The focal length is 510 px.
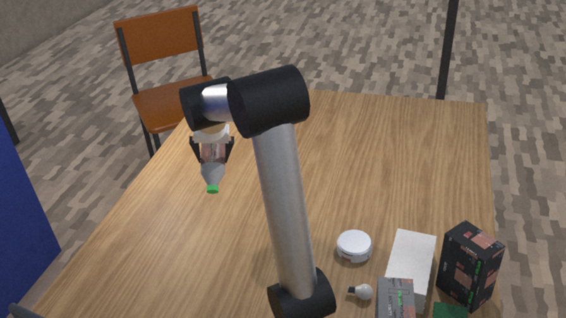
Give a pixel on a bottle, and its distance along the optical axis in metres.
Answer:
(213,165), 1.262 metres

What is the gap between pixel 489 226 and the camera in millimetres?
1292

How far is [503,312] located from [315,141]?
107.0 cm

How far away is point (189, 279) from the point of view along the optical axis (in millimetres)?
1209

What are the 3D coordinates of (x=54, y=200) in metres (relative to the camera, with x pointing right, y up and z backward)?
(-1.222, -0.221, -2.724)

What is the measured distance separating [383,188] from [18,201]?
153.4cm

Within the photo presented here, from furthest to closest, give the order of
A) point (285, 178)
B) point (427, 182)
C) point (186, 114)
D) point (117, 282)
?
point (427, 182) > point (117, 282) > point (186, 114) > point (285, 178)

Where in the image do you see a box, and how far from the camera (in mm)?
(469,265), 1031 mm

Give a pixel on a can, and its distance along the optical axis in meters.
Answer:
(354, 246), 1.216 meters

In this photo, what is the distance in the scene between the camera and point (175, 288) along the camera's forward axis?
118.9 centimetres

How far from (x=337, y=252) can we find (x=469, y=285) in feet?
1.039

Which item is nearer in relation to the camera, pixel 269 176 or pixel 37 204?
pixel 269 176

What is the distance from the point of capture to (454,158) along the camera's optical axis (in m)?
1.524

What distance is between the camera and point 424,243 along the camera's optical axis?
1170mm

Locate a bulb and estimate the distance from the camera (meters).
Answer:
(361,291), 1.115 meters

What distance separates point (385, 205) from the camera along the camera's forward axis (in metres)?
1.377

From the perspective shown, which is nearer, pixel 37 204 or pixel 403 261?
pixel 403 261

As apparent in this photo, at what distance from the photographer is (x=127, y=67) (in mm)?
2566

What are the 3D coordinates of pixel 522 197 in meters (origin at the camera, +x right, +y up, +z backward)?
(1.186, -0.192, -2.525)

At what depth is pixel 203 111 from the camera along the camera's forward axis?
97.4 centimetres

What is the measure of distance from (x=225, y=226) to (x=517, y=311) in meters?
1.323
